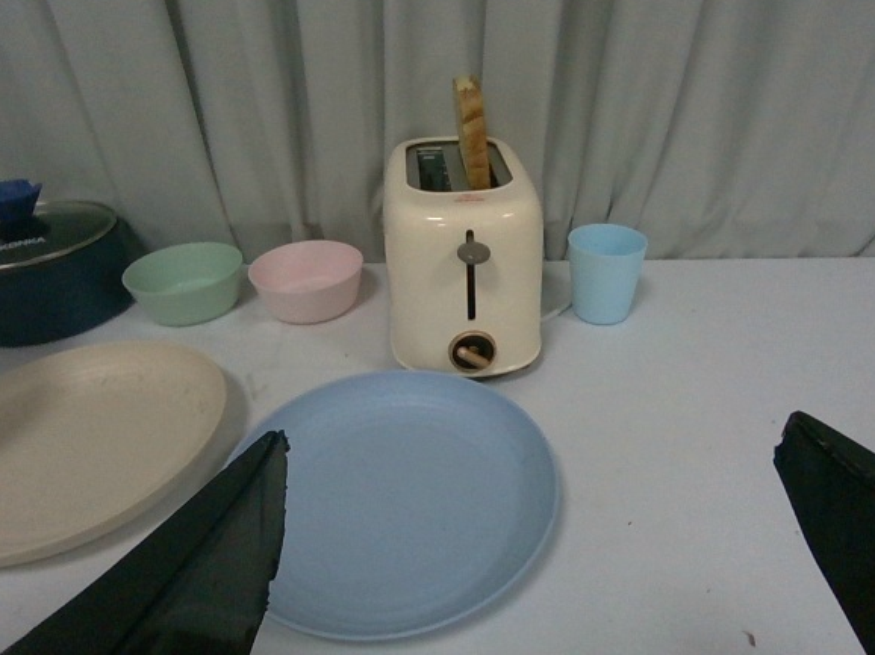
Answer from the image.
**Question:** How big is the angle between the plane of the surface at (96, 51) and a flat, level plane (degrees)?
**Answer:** 85

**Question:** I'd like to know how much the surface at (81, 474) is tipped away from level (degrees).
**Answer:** 1

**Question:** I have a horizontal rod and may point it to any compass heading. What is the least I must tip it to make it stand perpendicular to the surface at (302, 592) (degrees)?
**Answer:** 77

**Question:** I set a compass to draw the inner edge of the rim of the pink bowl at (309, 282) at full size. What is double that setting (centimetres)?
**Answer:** 10.6

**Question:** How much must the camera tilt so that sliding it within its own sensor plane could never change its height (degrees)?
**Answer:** 57

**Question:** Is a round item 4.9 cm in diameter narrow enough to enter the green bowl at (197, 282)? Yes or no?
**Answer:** Yes.

